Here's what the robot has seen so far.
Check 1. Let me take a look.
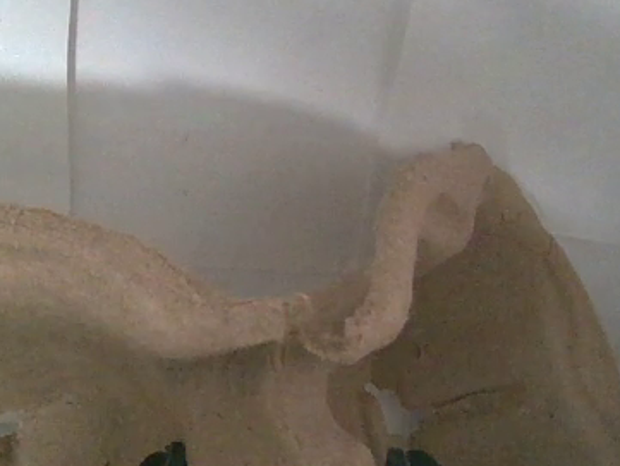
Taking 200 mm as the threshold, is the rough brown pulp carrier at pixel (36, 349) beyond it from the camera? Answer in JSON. {"estimate": false}
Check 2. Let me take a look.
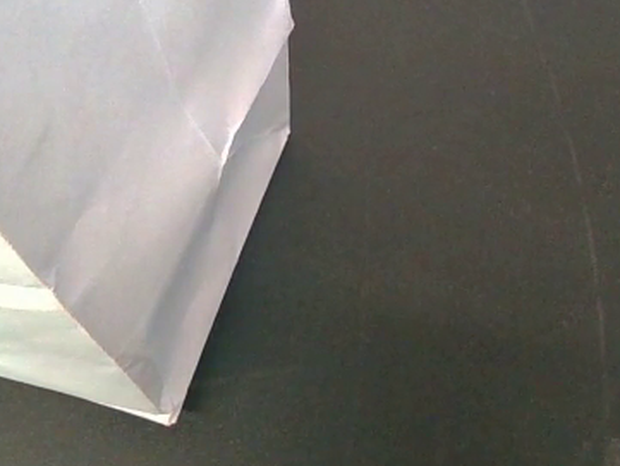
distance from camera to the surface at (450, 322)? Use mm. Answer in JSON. {"estimate_mm": 206}
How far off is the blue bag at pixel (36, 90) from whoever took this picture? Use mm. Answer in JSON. {"estimate_mm": 99}
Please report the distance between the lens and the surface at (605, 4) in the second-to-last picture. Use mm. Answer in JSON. {"estimate_mm": 187}
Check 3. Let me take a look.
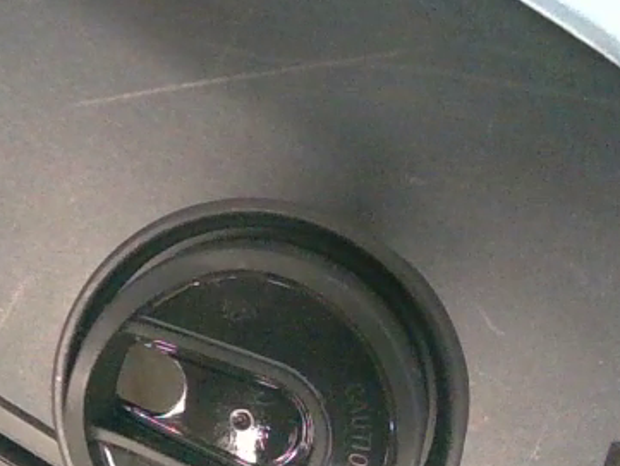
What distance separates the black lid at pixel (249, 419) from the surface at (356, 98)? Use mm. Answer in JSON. {"estimate_mm": 131}
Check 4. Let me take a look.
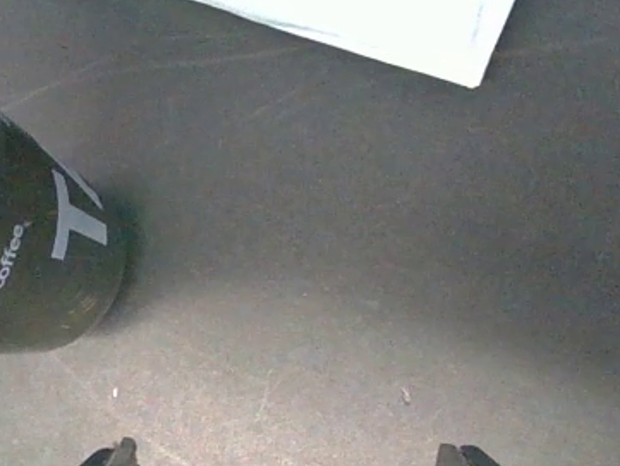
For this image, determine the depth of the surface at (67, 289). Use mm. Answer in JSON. {"estimate_mm": 199}
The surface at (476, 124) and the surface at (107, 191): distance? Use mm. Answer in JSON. {"estimate_mm": 135}
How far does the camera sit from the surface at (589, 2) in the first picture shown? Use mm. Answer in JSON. {"estimate_mm": 186}
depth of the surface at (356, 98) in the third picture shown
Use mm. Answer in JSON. {"estimate_mm": 231}
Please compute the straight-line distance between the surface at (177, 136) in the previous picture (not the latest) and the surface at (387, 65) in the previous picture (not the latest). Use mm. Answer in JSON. {"estimate_mm": 76}
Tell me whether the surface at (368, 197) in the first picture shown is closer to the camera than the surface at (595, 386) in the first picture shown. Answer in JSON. {"estimate": false}
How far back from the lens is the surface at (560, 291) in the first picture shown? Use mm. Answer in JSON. {"estimate_mm": 145}
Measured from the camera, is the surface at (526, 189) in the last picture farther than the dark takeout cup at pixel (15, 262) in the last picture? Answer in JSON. {"estimate": true}
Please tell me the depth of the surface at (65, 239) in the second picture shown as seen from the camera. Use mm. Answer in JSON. {"estimate_mm": 115}
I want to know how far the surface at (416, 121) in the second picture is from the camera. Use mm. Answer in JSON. {"estimate_mm": 238}
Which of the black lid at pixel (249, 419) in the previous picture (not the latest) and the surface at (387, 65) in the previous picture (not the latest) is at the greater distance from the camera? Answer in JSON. {"estimate": "surface at (387, 65) in the previous picture (not the latest)"}
